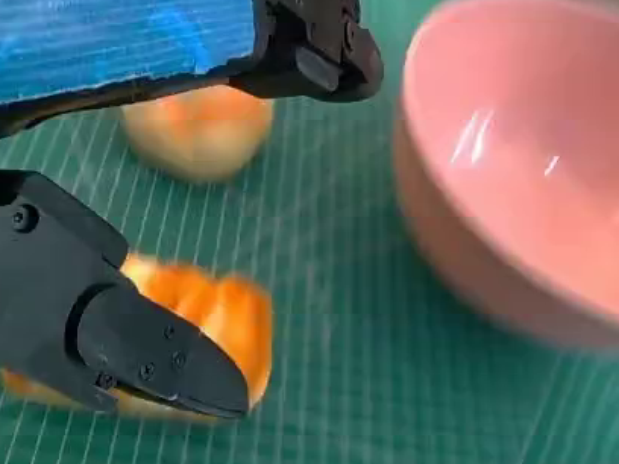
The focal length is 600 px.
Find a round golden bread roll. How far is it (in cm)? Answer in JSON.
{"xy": [202, 134], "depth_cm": 29.2}
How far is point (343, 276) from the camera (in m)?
0.29
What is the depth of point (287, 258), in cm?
29.5
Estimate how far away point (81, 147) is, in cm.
31.3
